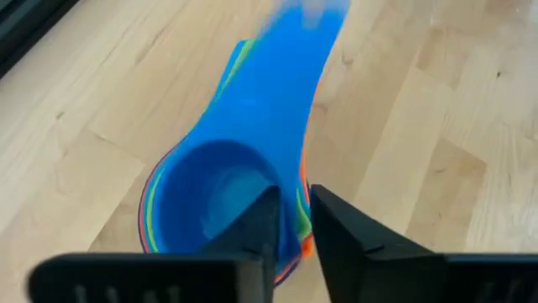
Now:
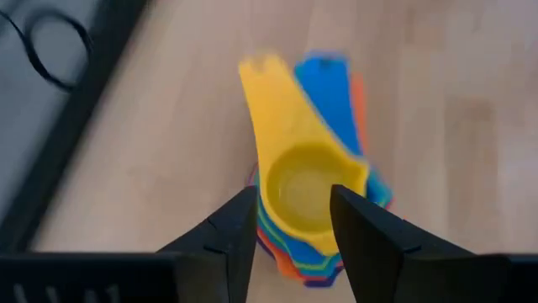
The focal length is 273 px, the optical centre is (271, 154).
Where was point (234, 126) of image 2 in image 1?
[193, 100]
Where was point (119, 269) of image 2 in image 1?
on the gripper
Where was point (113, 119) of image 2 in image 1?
[56, 49]
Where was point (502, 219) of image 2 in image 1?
hidden
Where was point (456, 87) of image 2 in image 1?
[456, 133]
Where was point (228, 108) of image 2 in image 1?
[192, 77]
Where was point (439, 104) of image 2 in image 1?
[430, 146]
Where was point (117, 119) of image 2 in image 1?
[61, 50]
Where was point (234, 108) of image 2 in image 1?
[200, 79]
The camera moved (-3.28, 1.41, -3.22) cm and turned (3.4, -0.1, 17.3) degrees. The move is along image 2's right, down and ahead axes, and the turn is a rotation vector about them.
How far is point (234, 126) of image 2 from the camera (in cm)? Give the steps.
Match in image 1: (193, 100)
Lens distortion: small
With the camera's turn undone = (193, 100) rotated by (-3.4, 0.1, -17.3) degrees = (184, 142)
Shift in x = 184 - 234 = -50 px
Pixels from centre = 184 - 271 = -87 px
Depth = (focal length * move right - pixels from centre * move ahead) / shift = (273 * (-3.28) - (-87) * (-3.22)) / (-50) = (-895.44 - 280.14) / (-50) = -1175.58 / (-50) = 23.5 cm
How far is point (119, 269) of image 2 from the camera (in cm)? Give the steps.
Match in image 1: it moves with the camera, so can't triangulate
Depth by eye ~ 3.5 cm
